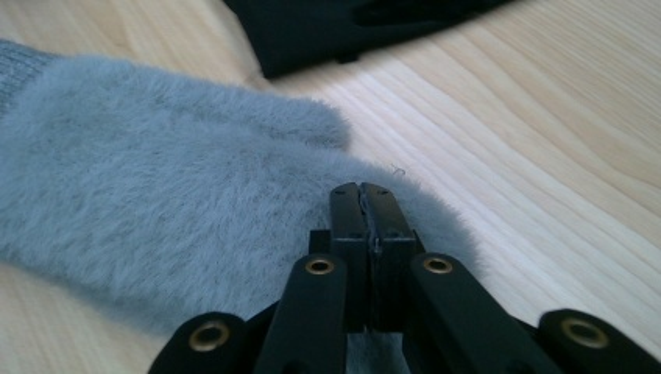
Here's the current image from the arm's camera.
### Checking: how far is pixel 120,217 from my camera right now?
11.3 cm.

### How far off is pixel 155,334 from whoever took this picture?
9.7 cm.

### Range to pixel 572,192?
13.3 cm.

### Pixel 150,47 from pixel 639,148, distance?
22.5 cm.

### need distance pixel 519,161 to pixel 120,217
15.1 cm.

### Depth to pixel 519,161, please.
13.8 cm.

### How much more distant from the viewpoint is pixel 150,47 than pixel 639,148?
2.8 cm.

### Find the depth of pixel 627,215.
12.9 cm.

